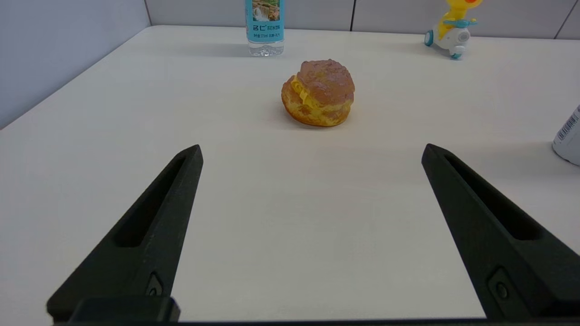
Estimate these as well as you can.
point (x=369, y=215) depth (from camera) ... 22.5 centimeters
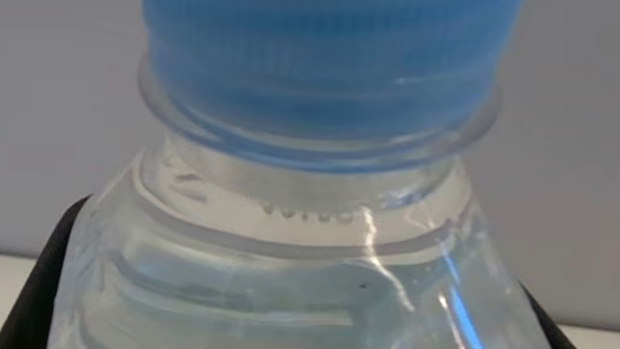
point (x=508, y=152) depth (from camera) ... 28.6 centimeters
